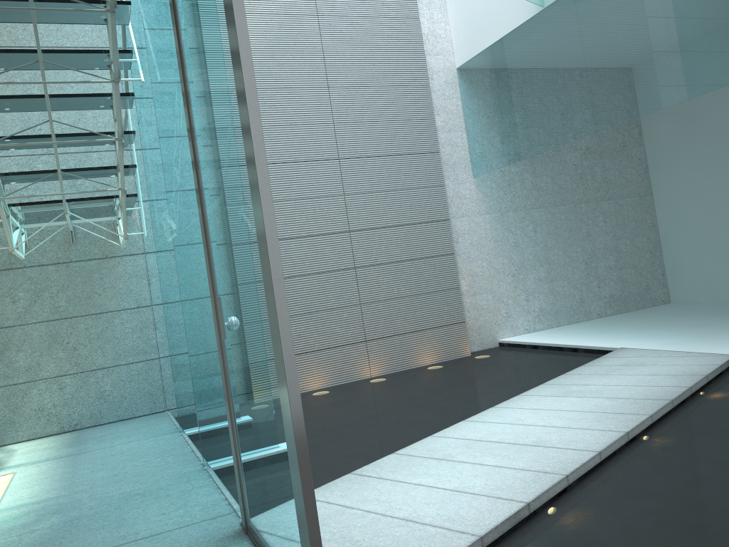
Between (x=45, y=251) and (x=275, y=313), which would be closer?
(x=275, y=313)

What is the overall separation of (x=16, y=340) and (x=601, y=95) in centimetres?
449

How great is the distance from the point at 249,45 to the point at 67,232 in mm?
3724

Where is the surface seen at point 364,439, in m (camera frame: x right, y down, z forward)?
(0.00, 1.00, 3.36)

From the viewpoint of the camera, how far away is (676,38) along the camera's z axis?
389cm

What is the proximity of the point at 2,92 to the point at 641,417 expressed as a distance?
4621 millimetres

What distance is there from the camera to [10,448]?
425 cm

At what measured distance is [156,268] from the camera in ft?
13.3

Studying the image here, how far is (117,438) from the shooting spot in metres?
4.05

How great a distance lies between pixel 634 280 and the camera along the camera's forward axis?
676 cm

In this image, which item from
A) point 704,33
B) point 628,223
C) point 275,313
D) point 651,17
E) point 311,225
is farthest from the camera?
point 628,223

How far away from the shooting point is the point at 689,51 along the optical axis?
382 cm

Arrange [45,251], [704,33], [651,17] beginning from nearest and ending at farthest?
[704,33]
[651,17]
[45,251]

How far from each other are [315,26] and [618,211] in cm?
374

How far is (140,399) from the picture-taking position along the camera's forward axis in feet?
15.5

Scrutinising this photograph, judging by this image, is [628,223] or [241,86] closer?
[241,86]

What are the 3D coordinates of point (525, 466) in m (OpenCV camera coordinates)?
(0.61, 0.81, 2.38)

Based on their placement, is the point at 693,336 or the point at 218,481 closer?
the point at 218,481

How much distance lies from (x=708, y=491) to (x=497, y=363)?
301cm

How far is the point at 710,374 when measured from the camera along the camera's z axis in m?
3.42

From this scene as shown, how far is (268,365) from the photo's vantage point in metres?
1.59

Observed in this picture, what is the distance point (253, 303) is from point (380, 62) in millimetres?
4346

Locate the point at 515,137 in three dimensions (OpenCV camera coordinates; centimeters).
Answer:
(130, -98, 542)
